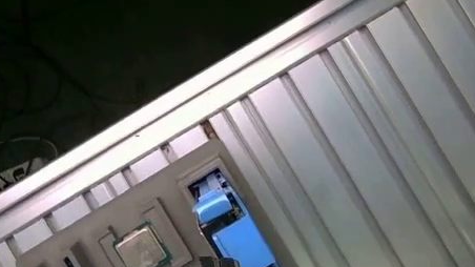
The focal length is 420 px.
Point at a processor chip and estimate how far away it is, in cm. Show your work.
Pixel: (141, 250)
Opposite edges: (124, 262), (159, 241)
Size in the image = √((159 - 124)² + (262 - 241)²) = 41 px
True size ≈ 3.4 cm
Distance from the camera = focal length × true size / size in the image = 420 × 3.4 / 41 = 34.8 cm
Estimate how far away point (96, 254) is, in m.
0.35
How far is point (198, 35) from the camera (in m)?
1.21
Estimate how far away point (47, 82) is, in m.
1.22
